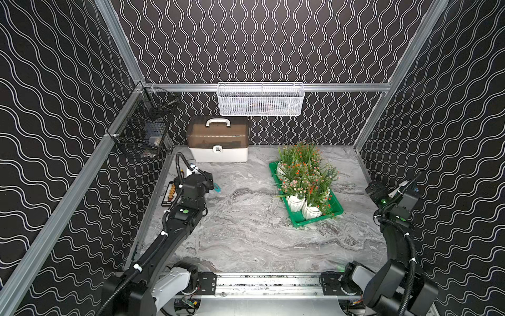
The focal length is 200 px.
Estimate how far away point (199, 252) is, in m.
0.839
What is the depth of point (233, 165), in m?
1.134
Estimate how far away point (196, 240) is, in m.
0.868
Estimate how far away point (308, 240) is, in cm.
87.0
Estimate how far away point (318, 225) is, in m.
0.912
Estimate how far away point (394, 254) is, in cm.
48.3
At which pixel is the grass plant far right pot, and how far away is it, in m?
(316, 203), 0.882 m
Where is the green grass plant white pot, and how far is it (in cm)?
(288, 157), 100.5 cm
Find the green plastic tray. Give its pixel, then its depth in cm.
(334, 205), 90.4 cm
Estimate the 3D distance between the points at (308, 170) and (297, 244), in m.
0.354
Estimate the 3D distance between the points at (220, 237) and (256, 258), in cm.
18.2
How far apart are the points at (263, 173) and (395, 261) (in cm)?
73.6
